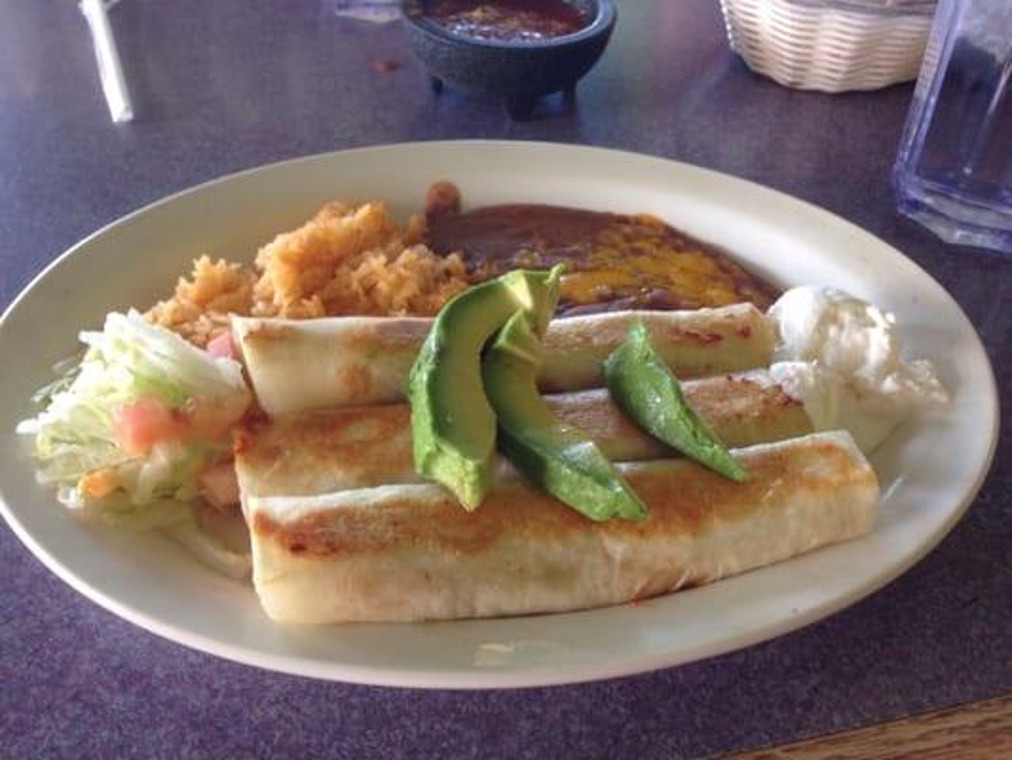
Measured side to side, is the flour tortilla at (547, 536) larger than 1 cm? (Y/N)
Y
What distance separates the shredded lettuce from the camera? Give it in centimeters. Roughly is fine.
44
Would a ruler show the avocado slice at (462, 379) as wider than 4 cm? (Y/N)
N
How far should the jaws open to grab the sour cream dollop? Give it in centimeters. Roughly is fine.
5
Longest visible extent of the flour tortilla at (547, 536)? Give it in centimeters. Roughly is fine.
17
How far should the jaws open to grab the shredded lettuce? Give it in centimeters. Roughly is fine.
6
